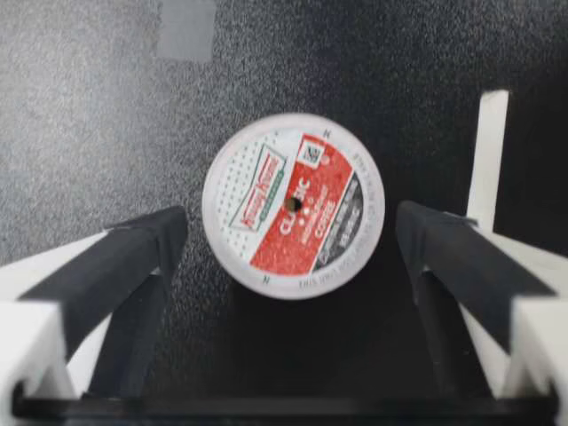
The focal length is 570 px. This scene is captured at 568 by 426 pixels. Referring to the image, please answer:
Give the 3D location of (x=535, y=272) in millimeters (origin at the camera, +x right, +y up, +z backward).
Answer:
(35, -7, -78)

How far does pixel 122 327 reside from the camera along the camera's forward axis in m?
0.100

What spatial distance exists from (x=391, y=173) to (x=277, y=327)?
0.211ft

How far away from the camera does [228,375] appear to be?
0.628ft

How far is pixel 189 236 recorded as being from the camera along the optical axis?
190 mm

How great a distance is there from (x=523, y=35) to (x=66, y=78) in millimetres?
151

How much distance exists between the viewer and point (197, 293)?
19.1cm

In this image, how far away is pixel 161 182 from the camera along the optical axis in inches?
7.42

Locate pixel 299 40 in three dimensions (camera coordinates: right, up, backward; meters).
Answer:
(0.006, 0.059, -0.185)

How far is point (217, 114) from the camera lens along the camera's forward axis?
185mm

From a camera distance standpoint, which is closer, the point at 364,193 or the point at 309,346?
the point at 364,193

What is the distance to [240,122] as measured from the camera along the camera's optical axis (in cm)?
18.4

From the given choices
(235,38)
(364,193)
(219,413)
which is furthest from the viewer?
(235,38)

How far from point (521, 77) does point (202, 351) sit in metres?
0.140

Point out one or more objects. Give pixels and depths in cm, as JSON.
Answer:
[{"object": "coffee capsule", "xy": [293, 204], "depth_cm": 15.5}]

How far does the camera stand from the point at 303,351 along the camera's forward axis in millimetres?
192

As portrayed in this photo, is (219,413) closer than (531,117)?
Yes

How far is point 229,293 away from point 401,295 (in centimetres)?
5.8
